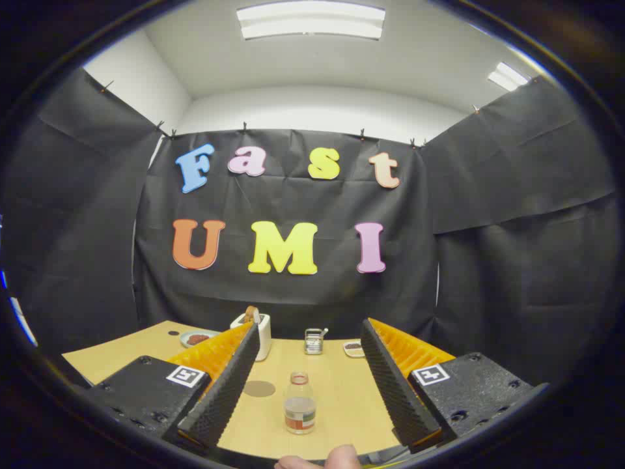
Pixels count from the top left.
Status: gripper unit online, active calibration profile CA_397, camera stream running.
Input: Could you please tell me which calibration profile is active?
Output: Profile CA_397
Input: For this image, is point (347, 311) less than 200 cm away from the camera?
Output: Yep.
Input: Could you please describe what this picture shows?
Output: A wide-angle view shows a two-jawed gripper over a light wooden table with a bottle and other small items, in front of black curtains decorated with colorful letters.
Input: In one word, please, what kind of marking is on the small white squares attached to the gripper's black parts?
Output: Markers
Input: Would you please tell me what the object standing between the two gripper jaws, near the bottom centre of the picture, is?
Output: It is a small clear bottle with a label.
